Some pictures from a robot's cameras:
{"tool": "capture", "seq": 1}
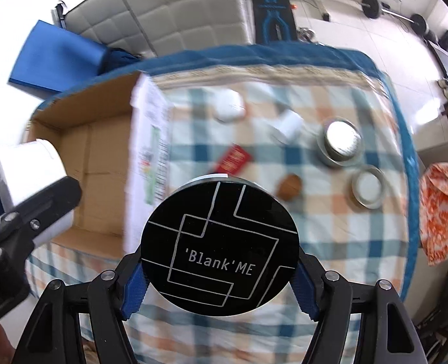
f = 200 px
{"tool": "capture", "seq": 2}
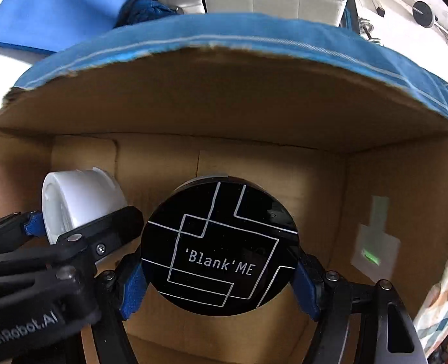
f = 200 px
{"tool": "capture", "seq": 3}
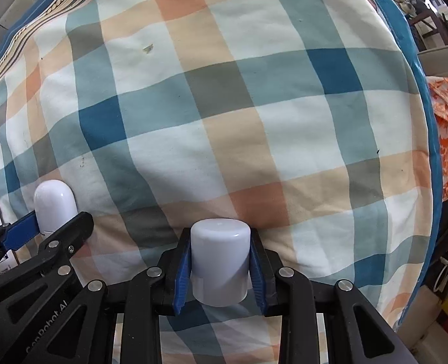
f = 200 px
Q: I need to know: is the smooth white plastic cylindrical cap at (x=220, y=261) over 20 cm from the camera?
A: Nope
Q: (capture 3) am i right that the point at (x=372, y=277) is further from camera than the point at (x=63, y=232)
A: Yep
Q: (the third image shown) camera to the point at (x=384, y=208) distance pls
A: 10.7 cm
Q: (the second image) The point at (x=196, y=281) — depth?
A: 9.1 cm
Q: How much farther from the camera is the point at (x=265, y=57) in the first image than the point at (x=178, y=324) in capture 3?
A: 17.8 cm
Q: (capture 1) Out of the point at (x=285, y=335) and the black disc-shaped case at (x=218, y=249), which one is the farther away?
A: The point at (x=285, y=335)
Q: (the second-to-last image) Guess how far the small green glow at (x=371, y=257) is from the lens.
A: 9.2 cm
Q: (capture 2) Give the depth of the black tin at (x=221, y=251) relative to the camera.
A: 8.9 cm
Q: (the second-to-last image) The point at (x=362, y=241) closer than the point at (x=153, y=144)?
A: Yep
